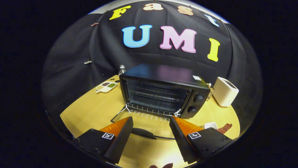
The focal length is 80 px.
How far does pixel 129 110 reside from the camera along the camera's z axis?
32.3 cm

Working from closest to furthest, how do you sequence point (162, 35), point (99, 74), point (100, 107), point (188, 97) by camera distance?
point (188, 97) < point (100, 107) < point (162, 35) < point (99, 74)

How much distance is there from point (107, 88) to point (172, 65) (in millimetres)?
621

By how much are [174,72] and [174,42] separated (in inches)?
19.55

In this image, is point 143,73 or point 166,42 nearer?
point 143,73

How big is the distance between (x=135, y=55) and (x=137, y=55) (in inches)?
0.80

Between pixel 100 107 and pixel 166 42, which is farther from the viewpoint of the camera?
pixel 166 42

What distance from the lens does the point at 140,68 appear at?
0.33m

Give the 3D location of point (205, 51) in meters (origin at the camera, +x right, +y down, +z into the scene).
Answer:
(0.542, -0.407, 0.538)

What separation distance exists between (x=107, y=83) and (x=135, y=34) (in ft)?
1.97

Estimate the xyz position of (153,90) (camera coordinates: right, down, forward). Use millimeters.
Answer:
(14, 22, 421)

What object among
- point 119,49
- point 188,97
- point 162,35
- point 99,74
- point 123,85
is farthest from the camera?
point 99,74

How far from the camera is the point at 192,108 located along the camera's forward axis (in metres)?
0.25

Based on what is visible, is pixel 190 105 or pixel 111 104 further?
pixel 111 104

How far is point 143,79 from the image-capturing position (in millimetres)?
248

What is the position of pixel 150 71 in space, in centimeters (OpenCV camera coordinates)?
(-0.2, -7.2, 30.1)

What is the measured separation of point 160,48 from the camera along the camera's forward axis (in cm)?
62.5

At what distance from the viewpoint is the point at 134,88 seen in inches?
14.74

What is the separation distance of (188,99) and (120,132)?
0.24 m

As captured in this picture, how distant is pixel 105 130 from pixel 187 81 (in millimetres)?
267

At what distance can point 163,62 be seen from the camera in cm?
69.6

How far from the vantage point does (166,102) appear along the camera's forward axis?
366 millimetres

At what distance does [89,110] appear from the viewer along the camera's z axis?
30.4 cm
